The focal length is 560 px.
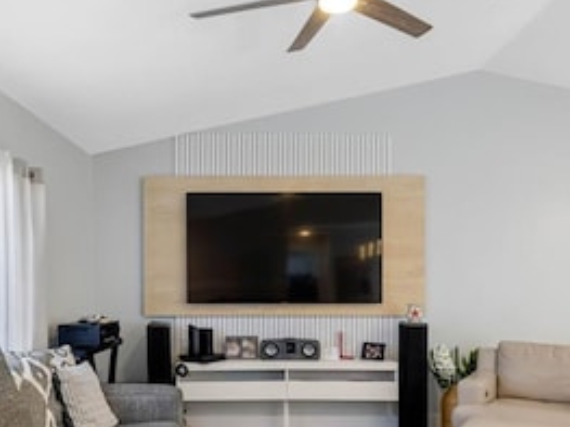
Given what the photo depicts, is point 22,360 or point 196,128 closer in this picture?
point 22,360

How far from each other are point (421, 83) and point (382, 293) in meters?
1.82

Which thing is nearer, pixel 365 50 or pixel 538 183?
pixel 365 50

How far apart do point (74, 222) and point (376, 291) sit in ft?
8.14

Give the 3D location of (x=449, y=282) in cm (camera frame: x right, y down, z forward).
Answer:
(137, 62, 479)

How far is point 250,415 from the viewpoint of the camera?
4.55 metres

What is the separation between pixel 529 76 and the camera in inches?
196

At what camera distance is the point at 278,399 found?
4.34 metres

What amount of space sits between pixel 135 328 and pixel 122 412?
67.9 inches

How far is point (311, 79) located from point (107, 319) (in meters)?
2.49

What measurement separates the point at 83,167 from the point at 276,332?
2.09m

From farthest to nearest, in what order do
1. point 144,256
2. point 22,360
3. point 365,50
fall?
point 144,256
point 365,50
point 22,360

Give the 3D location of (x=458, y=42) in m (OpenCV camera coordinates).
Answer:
(1.21, -1.17, 4.25)

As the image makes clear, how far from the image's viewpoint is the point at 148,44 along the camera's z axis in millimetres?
3094

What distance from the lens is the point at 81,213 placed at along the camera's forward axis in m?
4.49

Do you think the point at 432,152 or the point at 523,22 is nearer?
the point at 523,22

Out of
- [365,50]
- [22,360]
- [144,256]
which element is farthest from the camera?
[144,256]

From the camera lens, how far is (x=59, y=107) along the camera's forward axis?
146 inches

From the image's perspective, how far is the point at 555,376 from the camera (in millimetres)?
3681

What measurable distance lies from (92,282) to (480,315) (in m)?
3.27

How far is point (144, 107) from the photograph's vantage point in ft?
13.1

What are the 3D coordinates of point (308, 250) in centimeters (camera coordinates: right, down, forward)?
(18, 33, 465)

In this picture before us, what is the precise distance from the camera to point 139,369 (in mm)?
4683
